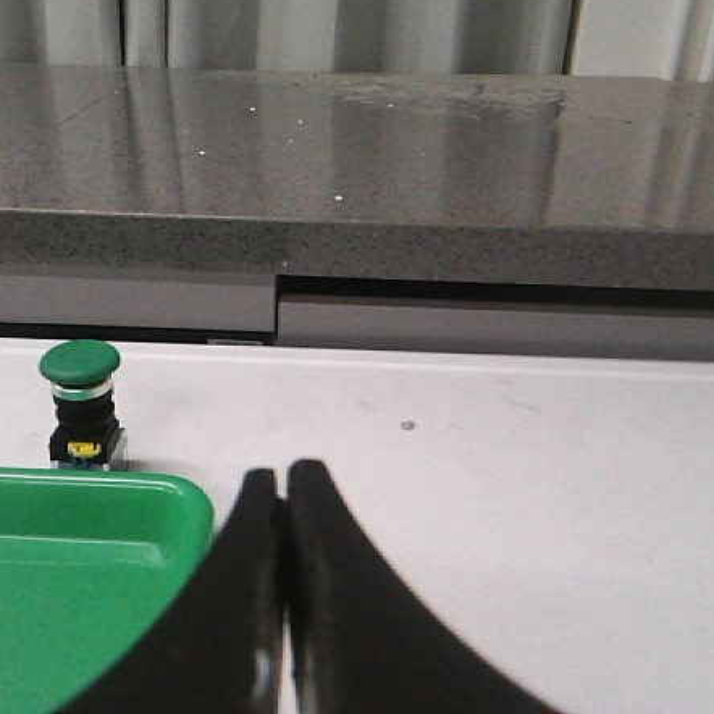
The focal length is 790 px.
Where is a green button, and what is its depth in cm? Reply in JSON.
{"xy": [79, 362], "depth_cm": 38.1}
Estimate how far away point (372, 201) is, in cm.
54.6
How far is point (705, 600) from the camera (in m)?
0.35
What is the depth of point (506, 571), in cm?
36.7
